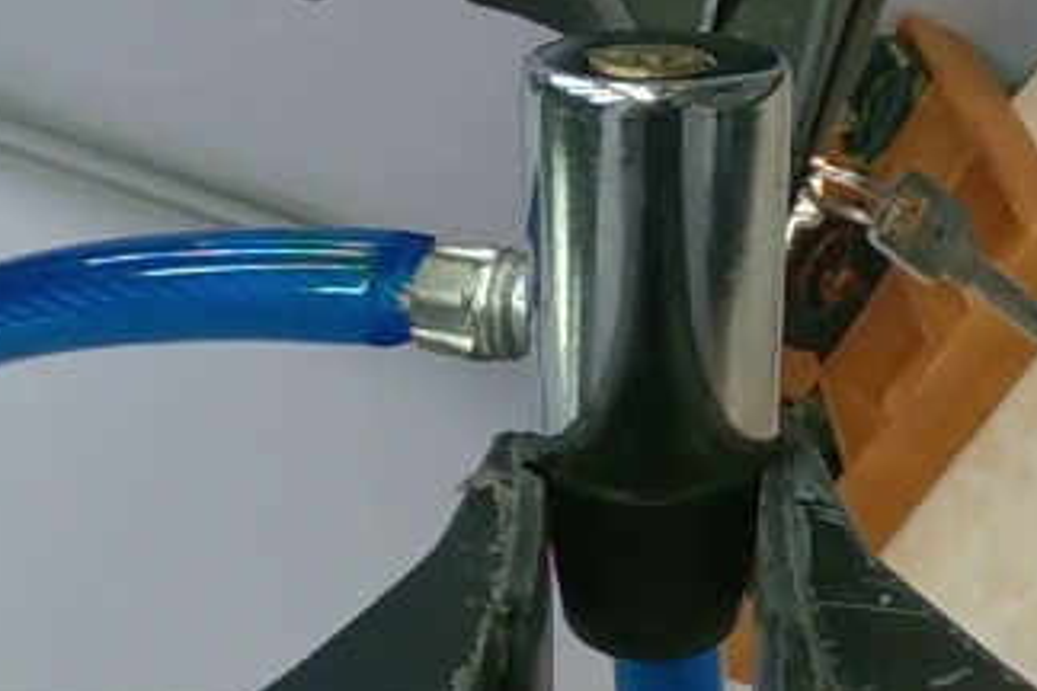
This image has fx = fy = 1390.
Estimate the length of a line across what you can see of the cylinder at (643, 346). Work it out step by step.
Actual size ~ 2.3 cm
Edge pixels: (535, 350), (779, 343)
Size in pixels = sqrt((779 - 535)**2 + (350 - 343)**2) = 244 px
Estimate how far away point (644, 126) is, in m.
0.115
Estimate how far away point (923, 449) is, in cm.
74.3
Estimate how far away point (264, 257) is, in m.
0.142
